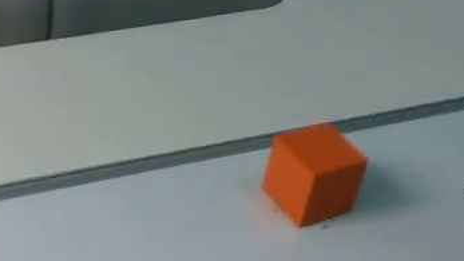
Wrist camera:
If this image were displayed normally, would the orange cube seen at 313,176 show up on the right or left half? right
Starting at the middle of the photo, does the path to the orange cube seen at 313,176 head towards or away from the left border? away from
